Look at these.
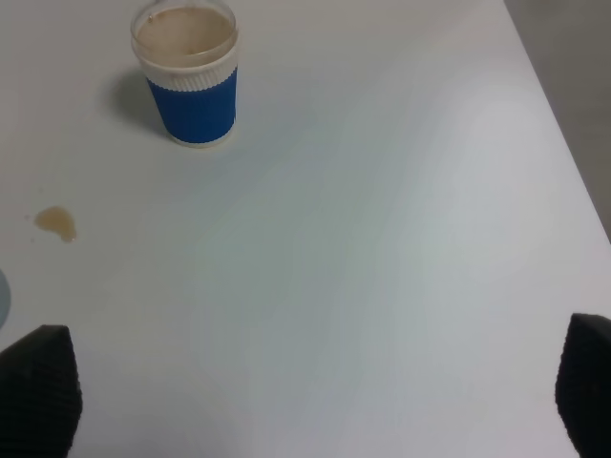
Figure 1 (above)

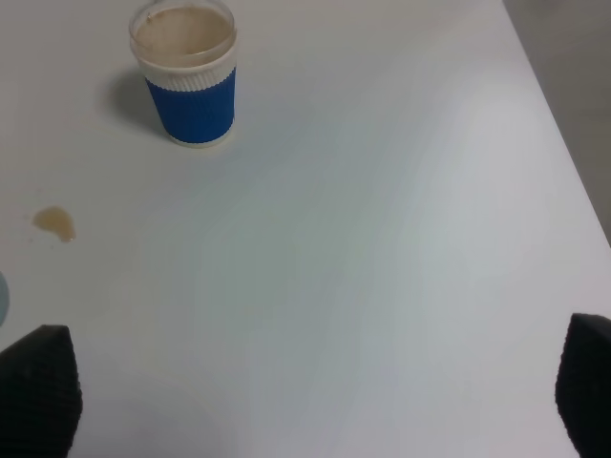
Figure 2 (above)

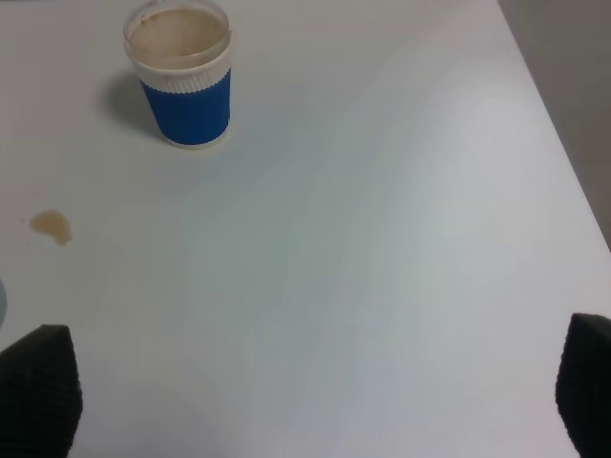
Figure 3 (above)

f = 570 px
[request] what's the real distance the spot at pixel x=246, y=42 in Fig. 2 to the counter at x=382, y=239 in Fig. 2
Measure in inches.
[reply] 10.1 in.
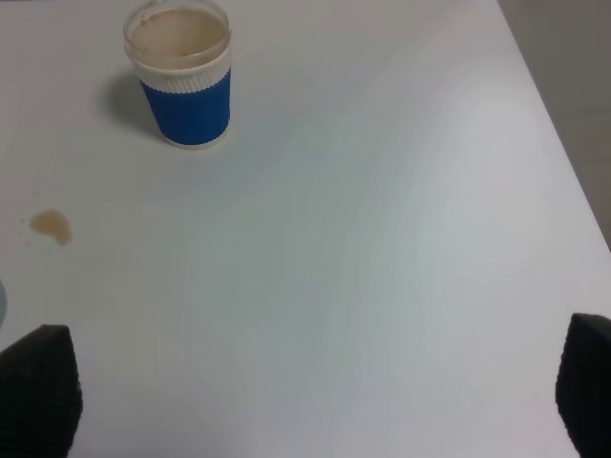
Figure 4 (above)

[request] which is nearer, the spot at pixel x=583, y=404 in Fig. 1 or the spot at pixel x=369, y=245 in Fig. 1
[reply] The spot at pixel x=583, y=404 in Fig. 1.
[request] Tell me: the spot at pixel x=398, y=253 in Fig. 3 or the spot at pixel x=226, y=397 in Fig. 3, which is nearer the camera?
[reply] The spot at pixel x=226, y=397 in Fig. 3.
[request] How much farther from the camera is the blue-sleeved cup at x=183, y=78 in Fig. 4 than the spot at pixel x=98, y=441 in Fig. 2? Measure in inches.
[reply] 3.1 in.
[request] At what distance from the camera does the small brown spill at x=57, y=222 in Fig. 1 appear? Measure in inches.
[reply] 16.2 in.
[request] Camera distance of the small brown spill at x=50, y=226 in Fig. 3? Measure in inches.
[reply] 16.1 in.
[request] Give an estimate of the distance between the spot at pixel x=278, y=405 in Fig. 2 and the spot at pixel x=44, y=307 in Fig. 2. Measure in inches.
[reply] 6.4 in.
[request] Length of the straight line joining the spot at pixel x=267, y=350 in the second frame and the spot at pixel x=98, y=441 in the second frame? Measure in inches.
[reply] 4.2 in.
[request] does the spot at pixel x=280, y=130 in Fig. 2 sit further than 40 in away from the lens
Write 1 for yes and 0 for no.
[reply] 0
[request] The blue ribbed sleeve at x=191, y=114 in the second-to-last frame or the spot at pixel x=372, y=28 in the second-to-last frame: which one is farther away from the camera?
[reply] The spot at pixel x=372, y=28 in the second-to-last frame.
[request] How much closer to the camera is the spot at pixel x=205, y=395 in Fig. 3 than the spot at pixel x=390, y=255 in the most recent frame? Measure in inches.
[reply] 2.6 in.
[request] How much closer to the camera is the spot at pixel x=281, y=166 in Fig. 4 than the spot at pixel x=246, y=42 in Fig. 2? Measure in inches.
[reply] 3.8 in.
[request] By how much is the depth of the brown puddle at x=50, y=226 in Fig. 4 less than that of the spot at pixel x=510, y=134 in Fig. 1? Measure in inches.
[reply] 2.8 in.
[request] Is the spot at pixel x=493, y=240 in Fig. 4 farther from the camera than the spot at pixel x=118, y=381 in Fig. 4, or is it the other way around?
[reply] The spot at pixel x=493, y=240 in Fig. 4.
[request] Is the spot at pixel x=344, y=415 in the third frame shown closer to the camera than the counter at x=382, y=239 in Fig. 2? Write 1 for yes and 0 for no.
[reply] 1
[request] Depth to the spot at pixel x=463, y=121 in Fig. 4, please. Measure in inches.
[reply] 19.2 in.
